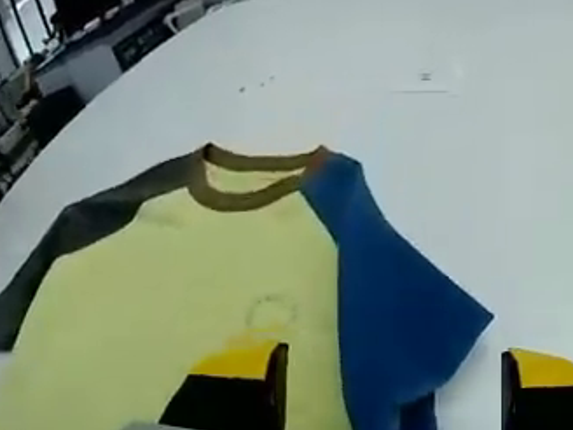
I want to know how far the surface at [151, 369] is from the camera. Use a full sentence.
The surface at [151, 369] lies at roughly 212mm from the camera.
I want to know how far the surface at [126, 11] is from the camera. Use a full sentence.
The surface at [126, 11] lies at roughly 2361mm from the camera.
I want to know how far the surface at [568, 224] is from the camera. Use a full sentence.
The surface at [568, 224] lies at roughly 181mm from the camera.
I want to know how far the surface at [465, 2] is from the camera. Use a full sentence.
The surface at [465, 2] lies at roughly 502mm from the camera.
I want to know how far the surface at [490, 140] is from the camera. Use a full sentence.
The surface at [490, 140] lies at roughly 254mm from the camera.
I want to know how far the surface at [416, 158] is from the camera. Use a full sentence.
The surface at [416, 158] lies at roughly 269mm from the camera.
